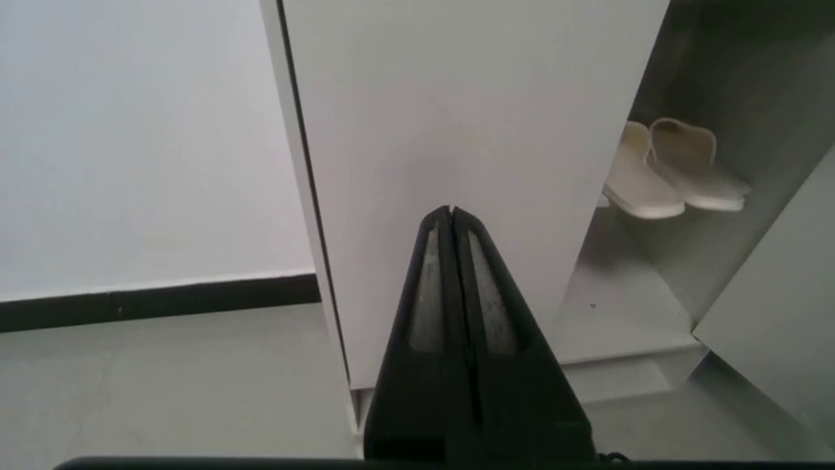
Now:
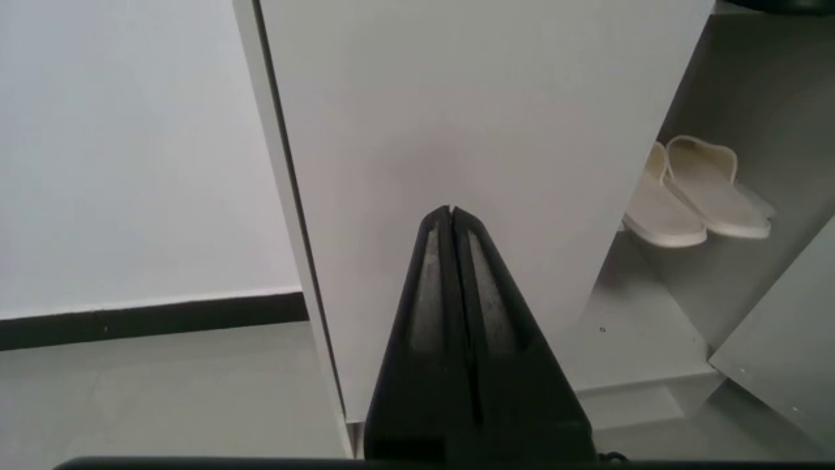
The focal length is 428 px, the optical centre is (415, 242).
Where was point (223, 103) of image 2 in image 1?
[235, 90]
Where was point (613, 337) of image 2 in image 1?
[603, 312]
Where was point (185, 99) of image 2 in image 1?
[200, 87]
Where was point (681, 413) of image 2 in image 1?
[668, 386]
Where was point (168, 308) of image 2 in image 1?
[180, 290]
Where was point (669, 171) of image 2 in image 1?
[652, 151]
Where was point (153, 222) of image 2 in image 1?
[167, 205]
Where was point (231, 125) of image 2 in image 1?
[242, 112]
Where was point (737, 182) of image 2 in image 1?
[716, 162]
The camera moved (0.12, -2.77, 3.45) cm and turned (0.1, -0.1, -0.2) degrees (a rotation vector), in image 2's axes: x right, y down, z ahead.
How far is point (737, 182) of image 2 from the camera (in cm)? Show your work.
Match in image 1: (716, 162)
Lens distortion: small
Without the rotation = (716, 162) rotated by (-0.1, 0.1, 0.2) degrees = (717, 164)
Disparity in x = 717 - 737 = -20 px
Pixels from centre = 717 - 415 = 302 px
Depth = (focal length * move right - pixels from centre * move ahead) / disparity = (428 * 0.12 - 302 * 3.45) / (-20) = (51.36 - 1041.9) / (-20) = -990.54 / (-20) = 49.5 cm
